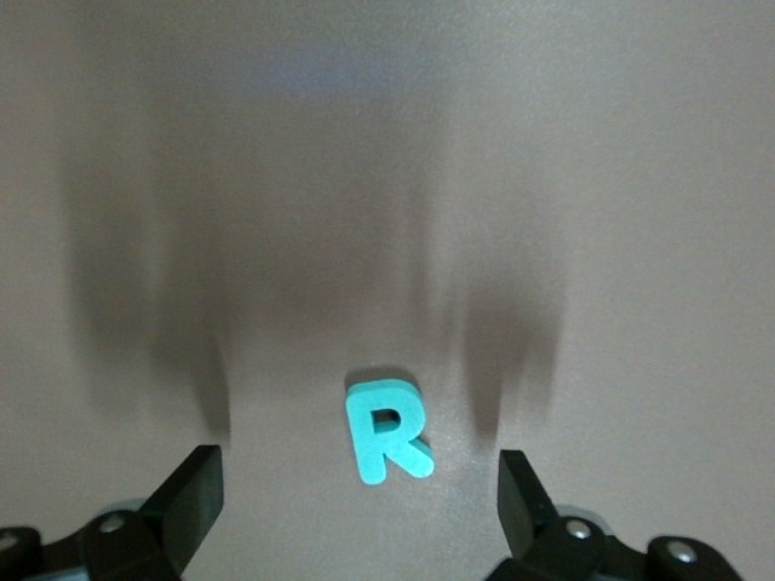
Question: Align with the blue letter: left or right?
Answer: Right

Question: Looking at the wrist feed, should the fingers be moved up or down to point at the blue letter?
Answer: Up

